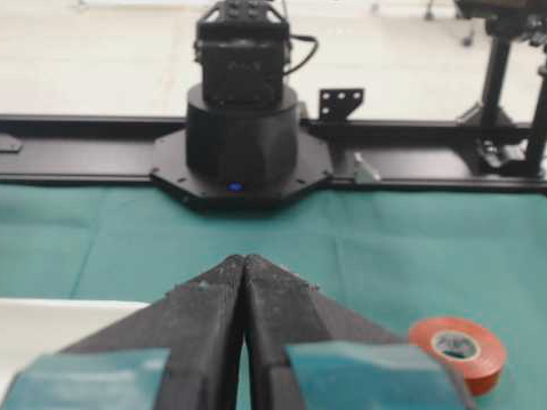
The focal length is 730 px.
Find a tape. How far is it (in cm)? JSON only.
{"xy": [464, 345], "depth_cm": 56.9}
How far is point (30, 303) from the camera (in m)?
0.560
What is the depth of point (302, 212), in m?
0.774
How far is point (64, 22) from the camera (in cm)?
461.0
